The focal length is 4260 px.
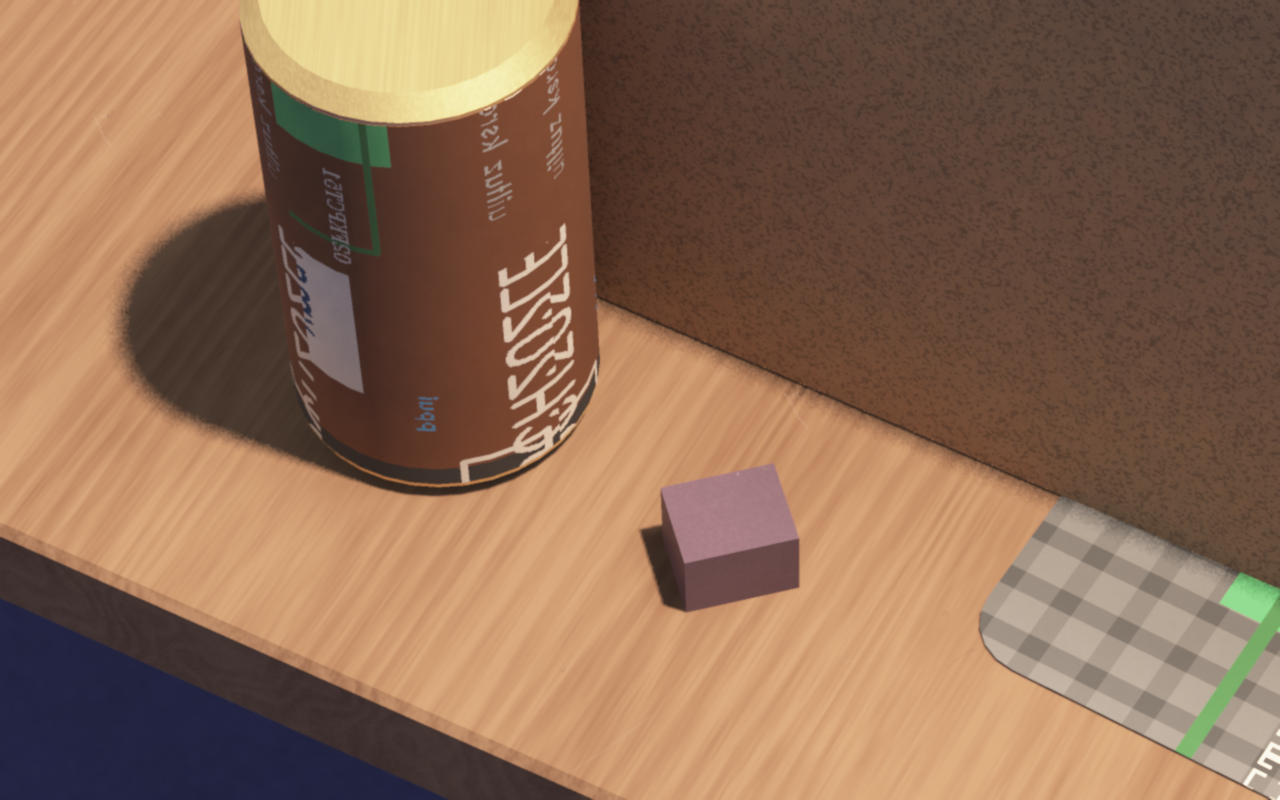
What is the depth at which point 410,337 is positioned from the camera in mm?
858

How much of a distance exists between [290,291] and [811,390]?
4.66 inches

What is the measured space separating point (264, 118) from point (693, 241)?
110 millimetres

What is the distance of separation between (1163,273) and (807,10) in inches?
3.37

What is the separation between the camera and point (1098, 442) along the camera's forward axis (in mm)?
874

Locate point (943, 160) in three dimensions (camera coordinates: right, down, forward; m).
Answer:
(0.059, -0.047, 0.835)

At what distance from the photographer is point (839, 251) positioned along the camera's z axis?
0.87 meters

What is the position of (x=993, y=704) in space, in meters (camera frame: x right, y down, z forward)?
(0.072, 0.062, 0.863)

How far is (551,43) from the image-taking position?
817 millimetres

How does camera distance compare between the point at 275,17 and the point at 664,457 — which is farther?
the point at 664,457

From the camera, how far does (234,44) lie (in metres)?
0.98

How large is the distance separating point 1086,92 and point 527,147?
0.11 metres

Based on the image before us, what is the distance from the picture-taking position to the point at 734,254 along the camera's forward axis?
0.89 metres

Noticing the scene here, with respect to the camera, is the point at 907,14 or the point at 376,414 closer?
the point at 907,14

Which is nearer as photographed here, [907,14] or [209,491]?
[907,14]

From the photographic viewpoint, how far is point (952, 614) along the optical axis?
87.7 centimetres

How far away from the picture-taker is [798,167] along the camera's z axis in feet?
2.83
